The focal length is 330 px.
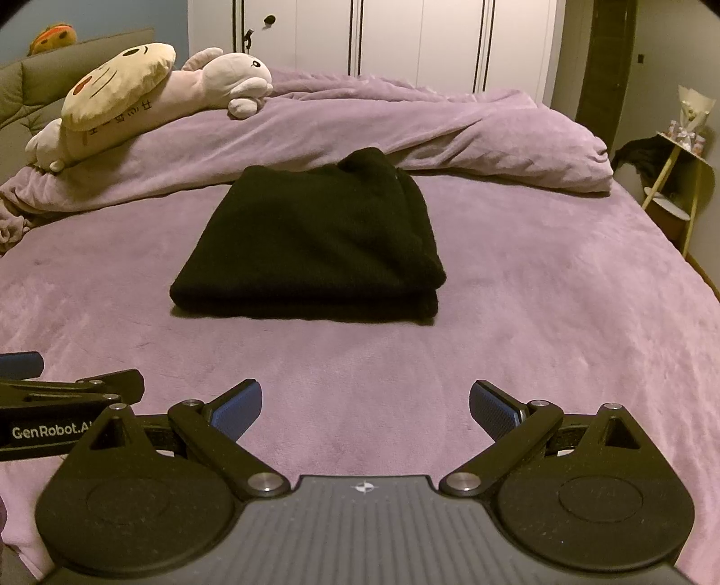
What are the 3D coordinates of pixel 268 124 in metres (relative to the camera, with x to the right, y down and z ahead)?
(-0.202, -0.371, 0.605)

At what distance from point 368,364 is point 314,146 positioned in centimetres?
50.5

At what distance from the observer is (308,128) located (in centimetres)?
61.0

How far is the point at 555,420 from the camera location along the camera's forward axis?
74 mm

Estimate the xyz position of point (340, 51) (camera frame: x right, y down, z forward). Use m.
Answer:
(-0.158, -1.571, 1.654)

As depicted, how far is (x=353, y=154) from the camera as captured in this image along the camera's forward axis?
457mm

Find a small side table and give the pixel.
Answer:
[668,204]

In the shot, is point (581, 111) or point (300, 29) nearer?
point (300, 29)

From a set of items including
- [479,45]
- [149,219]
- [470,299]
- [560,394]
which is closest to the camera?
[560,394]

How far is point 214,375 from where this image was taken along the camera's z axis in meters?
0.254

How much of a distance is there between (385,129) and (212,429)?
2.219ft

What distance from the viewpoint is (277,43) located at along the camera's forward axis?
161.9cm

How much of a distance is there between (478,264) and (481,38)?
6.534 ft

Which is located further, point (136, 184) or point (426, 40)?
point (426, 40)

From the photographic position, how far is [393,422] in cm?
23.2

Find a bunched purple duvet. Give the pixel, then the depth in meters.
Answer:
(473,134), 0.610 meters

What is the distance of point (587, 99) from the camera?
230.8 cm

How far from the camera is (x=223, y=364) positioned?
263 mm

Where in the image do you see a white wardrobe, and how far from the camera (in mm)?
(405, 35), 1552 mm

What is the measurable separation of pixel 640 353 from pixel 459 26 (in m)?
2.106
